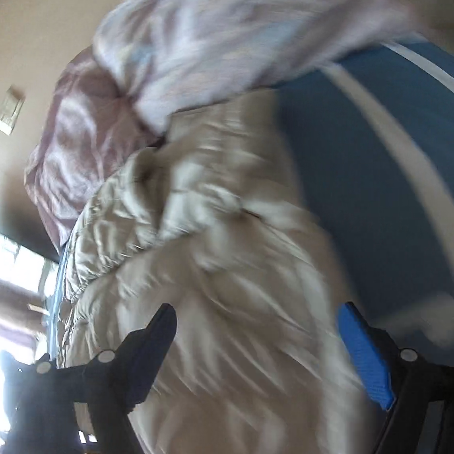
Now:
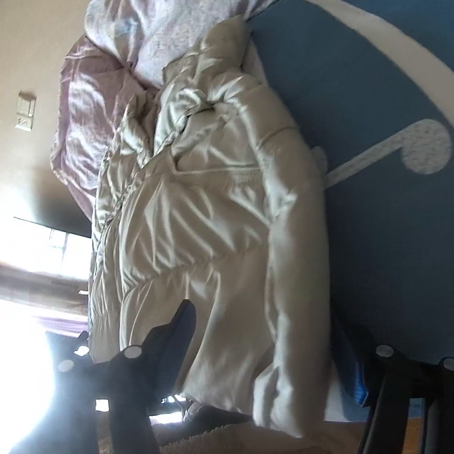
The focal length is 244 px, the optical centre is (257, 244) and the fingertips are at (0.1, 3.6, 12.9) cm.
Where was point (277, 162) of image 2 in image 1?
[346, 348]
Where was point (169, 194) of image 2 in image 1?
[213, 328]
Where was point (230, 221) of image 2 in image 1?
[282, 369]
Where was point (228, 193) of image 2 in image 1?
[282, 346]
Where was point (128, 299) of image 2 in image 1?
[149, 407]
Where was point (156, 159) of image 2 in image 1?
[171, 253]
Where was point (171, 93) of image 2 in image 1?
[193, 176]
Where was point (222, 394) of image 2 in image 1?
out of view
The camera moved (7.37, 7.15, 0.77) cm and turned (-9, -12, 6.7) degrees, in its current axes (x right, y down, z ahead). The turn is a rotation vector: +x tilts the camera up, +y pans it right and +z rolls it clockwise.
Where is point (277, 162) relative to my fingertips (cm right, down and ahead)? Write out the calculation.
In image 1: (346, 348)
Lens distortion: large, but it mostly cancels out here
With the camera's turn undone = (346, 348) rotated by (9, 12, -6.7) degrees = (413, 299)
Parallax in y = 299 - 162 = 137 px
Pixels from centre = 299 - 244 = 55 px
Depth = (focal length * move down - pixels from centre * move ahead) / parallax = (244 * 7.15 - 55 * 0.77) / 137 = (1744.6 - 42.35) / 137 = 1702.25 / 137 = 12.4 cm
Right of the camera = (x - centre x) * depth / focal length = (277 - 257) * 12.4 / 244 = 1.0 cm
Down from the camera = (y - centre y) * depth / focal length = (162 - 244) * 12.4 / 244 = -4.2 cm
From the fingertips = (right, down, depth) - fingertips = (1.0, -4.2, 12.4) - (0.1, 3.6, 12.9) = (0.9, -7.8, -0.5) cm
Between the fingers? no
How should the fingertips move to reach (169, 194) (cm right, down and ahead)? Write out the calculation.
In image 1: (213, 328)
Lens distortion: small
With the camera's turn undone = (213, 328) rotated by (9, 12, -6.7) degrees = (273, 288)
Parallax in x = 273 - 169 = 104 px
Pixels from centre = 273 - 257 = 16 px
Depth = (focal length * move right - pixels from centre * move ahead) / parallax = (244 * 7.37 - 16 * 0.77) / 104 = (1798.28 - 12.32) / 104 = 1785.96 / 104 = 17.2 cm
Right of the camera ~ -6.6 cm
Down from the camera ~ -3.7 cm
From the fingertips = (right, down, depth) - fingertips = (-6.6, -3.7, 17.2) - (0.1, 3.6, 12.9) = (-6.7, -7.3, 4.3) cm
Between the fingers? no
